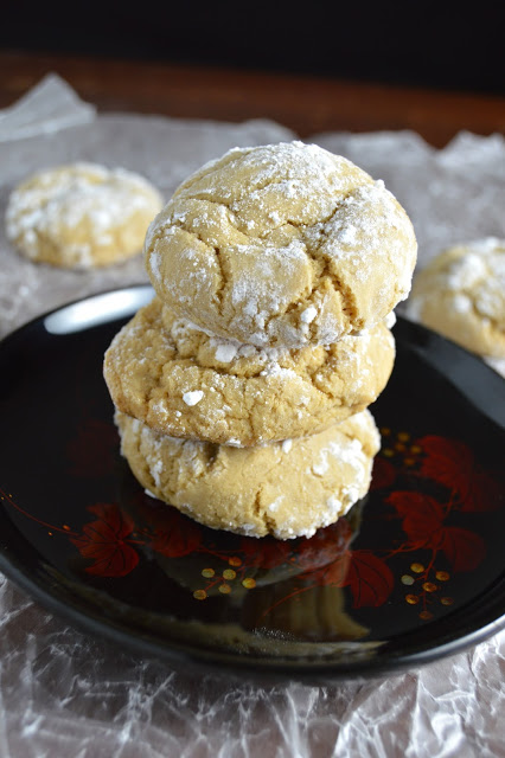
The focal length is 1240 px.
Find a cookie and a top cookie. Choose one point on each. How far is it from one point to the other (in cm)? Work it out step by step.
Cookie: pixel (240, 380), depth: about 27.1 cm
Top cookie: pixel (282, 246), depth: about 25.8 cm
Difference across the image: about 2.9 cm
Depth difference = 27.1 - 25.8 = 1.3 cm
Total distance = sqrt(difference across the image^2 + depth difference^2) = sqrt(2.9^2 + 1.3^2) = 3.2 cm
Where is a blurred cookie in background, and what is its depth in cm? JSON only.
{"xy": [81, 214], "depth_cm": 44.2}
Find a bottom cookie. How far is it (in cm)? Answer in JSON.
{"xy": [256, 477], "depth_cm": 28.4}
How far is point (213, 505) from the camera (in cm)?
28.3
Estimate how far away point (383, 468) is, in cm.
31.3
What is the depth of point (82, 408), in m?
0.323
